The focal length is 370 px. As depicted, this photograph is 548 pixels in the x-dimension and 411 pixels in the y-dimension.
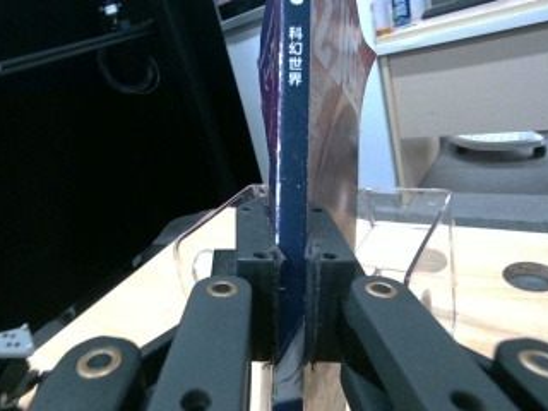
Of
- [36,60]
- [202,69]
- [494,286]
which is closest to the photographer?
[494,286]

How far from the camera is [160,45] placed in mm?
1602

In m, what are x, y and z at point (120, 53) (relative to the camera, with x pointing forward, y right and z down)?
(1.513, -0.644, -0.638)

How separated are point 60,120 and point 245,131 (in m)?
0.828

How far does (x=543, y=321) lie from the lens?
0.365 m

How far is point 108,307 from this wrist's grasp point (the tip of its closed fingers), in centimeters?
54.8

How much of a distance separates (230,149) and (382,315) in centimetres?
182.3

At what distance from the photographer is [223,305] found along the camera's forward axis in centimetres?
6.7

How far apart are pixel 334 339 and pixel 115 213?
5.351 ft

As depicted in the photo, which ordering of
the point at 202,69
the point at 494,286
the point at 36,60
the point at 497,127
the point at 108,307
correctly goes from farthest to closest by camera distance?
1. the point at 202,69
2. the point at 497,127
3. the point at 36,60
4. the point at 108,307
5. the point at 494,286

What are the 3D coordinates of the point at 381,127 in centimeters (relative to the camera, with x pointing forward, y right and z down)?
(162.3, 45.2, -33.2)

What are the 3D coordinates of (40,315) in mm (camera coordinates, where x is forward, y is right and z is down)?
(1323, -875, 414)

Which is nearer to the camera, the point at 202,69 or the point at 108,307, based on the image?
the point at 108,307

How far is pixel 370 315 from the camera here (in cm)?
6.6

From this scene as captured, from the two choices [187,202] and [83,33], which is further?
[187,202]

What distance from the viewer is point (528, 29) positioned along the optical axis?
1219 mm

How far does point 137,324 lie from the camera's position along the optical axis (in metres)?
0.514

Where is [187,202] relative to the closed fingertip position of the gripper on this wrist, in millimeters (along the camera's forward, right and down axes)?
(1749, -440, -20)

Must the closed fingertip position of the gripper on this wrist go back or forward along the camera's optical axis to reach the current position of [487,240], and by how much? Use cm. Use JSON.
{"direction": "forward", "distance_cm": 37.1}

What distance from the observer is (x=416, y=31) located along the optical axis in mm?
1410

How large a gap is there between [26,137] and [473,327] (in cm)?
141.7

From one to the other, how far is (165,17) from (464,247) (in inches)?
59.98

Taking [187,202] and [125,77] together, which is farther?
[187,202]

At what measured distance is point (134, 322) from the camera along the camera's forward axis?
0.518m

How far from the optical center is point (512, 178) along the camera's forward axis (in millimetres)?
1716

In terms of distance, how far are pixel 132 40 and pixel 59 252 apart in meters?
0.915

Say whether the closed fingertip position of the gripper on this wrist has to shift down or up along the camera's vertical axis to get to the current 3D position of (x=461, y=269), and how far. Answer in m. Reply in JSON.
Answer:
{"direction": "down", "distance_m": 0.069}
